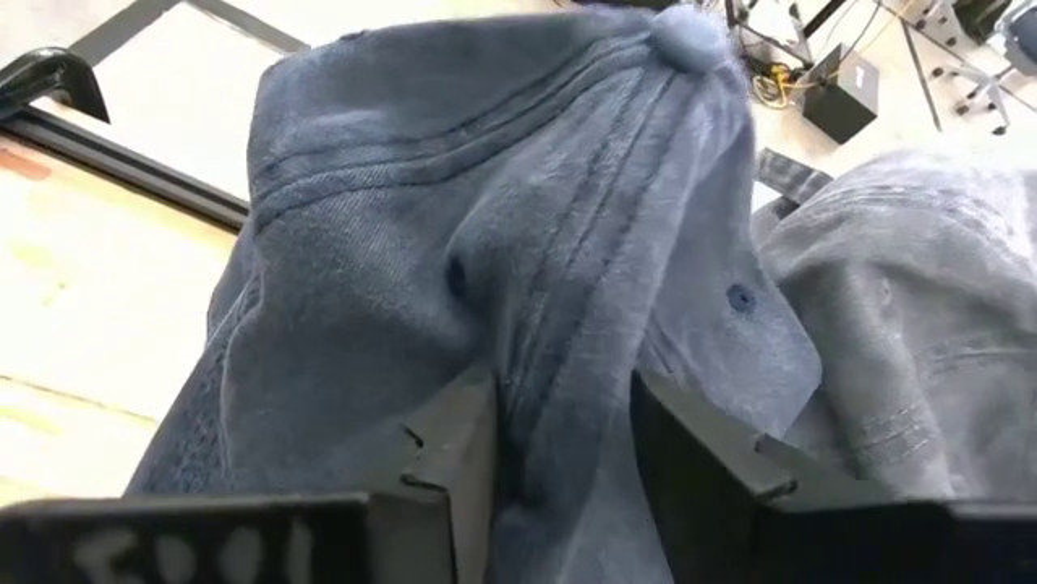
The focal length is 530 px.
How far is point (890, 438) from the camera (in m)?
0.144
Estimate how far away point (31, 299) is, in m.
0.320
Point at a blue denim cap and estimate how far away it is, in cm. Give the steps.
Location: (503, 164)
Edge pixels: (253, 211), (812, 348)
Apparent size = √((812 − 253)² + (348 − 211)²) = 576 px
Real size ≈ 14.1 cm
Distance from the camera = focal length × real size / apparent size = 530 × 14.1 / 576 = 13.0 cm
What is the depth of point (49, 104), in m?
0.359
